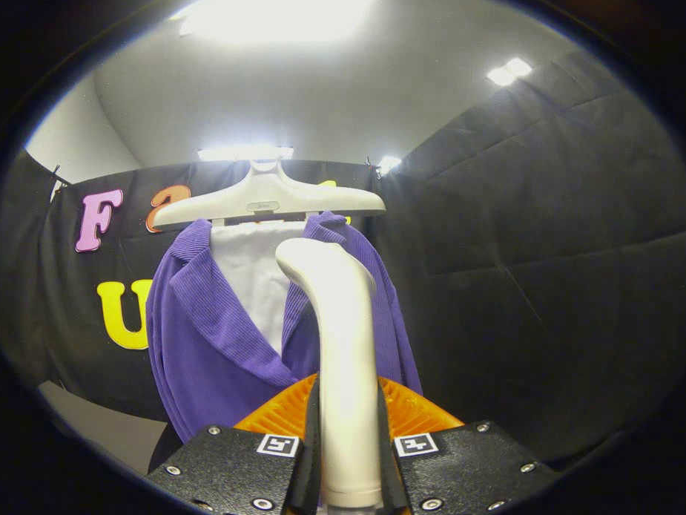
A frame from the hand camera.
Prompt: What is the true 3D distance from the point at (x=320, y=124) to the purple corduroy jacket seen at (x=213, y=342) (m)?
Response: About 2.361 m.

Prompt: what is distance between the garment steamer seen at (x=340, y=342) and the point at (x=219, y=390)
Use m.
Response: About 0.244 m.

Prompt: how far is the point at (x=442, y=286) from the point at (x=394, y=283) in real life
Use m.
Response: About 0.280 m.

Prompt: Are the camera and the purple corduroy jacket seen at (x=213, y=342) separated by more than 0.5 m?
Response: No.

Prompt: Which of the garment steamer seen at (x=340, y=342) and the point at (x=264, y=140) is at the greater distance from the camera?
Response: The point at (x=264, y=140).

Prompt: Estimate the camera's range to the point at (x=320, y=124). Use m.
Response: About 1.993 m.

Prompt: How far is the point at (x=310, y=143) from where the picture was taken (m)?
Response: About 2.321 m.

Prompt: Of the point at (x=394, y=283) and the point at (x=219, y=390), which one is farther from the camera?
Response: The point at (x=394, y=283).

